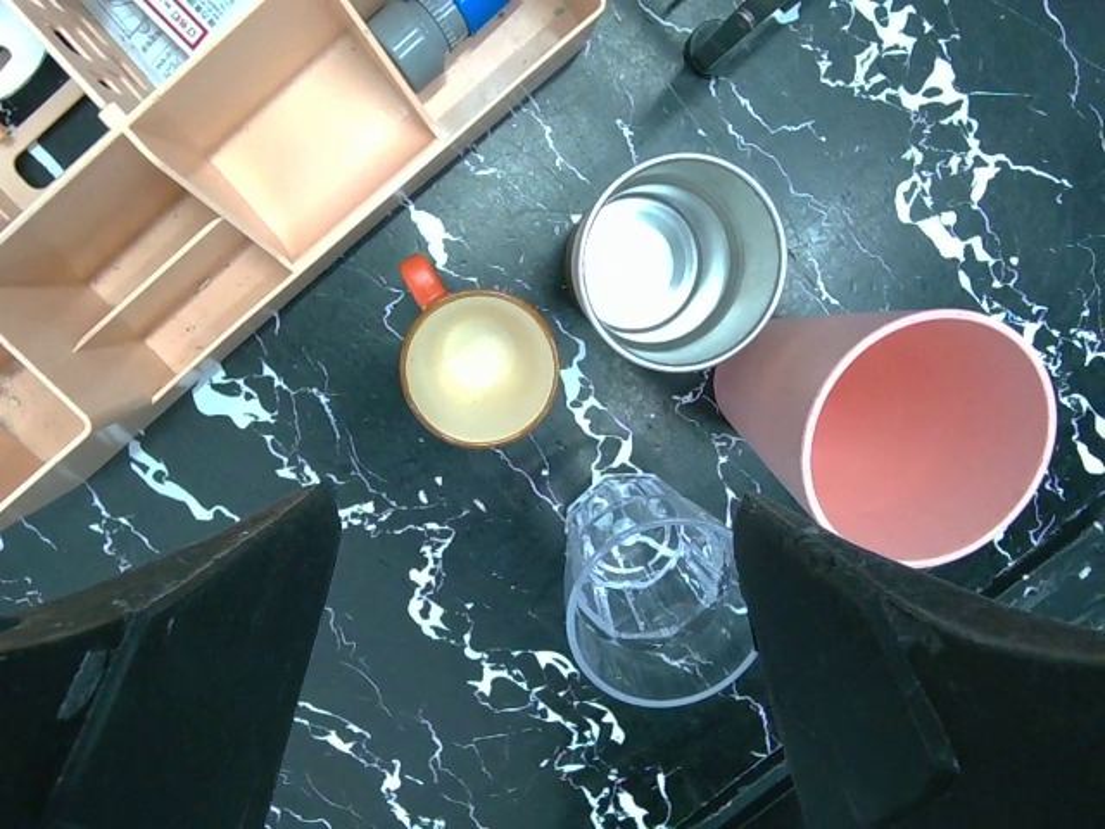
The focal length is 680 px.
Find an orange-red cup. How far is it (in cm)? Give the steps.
Position in the image: (477, 361)
Edge pixels: (479, 291), (479, 446)
Size in the image = 446 − 291 = 155 px
Physical size ≈ 6.3 cm
Depth = focal length × physical size / size in the image = 680 × 6.3 / 155 = 27.6 cm
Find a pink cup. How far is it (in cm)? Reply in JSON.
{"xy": [903, 423], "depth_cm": 28.2}
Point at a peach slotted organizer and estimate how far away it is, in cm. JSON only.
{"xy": [232, 180], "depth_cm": 27.6}
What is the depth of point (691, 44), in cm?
29.8
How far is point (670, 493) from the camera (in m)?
0.330
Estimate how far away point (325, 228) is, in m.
0.282
